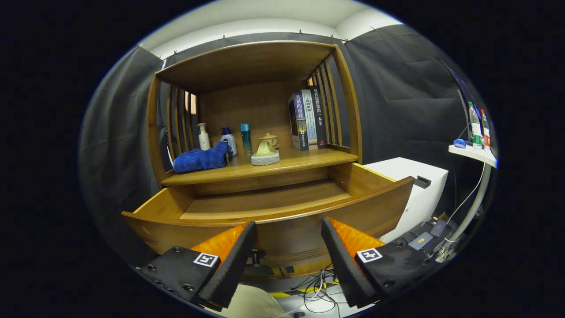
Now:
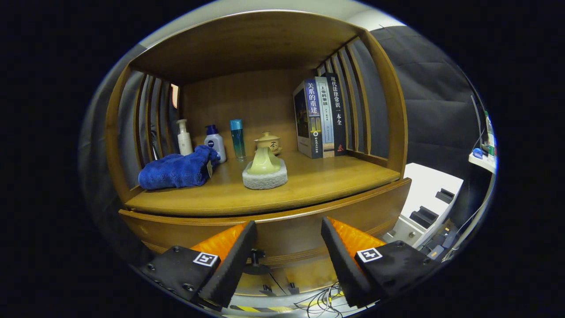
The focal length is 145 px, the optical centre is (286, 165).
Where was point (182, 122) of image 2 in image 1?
[201, 125]
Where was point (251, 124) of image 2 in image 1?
[256, 127]
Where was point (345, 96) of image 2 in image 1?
[324, 103]
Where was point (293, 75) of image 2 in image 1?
[288, 86]
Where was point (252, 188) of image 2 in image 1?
[257, 164]
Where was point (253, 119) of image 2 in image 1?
[257, 122]
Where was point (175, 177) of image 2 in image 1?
[205, 161]
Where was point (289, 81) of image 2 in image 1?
[284, 91]
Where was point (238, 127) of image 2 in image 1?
[246, 129]
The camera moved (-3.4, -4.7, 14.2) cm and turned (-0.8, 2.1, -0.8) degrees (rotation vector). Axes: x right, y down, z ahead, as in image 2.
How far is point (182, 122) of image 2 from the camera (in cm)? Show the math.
Same point in image 1: (201, 125)
Lens distortion: too large to triangulate
Depth ≈ 36.4 cm
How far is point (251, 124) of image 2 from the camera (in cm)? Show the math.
Same point in image 1: (256, 127)
Lens distortion: too large to triangulate
Depth ≈ 48.8 cm
